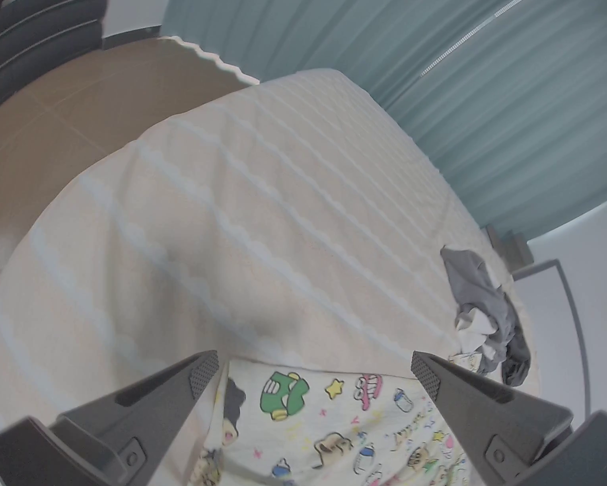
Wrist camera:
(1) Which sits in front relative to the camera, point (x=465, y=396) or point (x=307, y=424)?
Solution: Looks like point (x=465, y=396).
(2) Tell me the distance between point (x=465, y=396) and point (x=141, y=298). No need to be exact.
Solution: Around 22 centimeters, point to point.
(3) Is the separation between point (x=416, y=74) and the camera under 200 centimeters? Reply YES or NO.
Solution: YES
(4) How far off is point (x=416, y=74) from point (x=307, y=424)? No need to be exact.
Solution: About 141 centimeters.
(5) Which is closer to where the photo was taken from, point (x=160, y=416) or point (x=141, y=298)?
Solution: Point (x=160, y=416), I think.
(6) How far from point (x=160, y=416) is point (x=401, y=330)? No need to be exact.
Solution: Estimated: 33 centimeters.
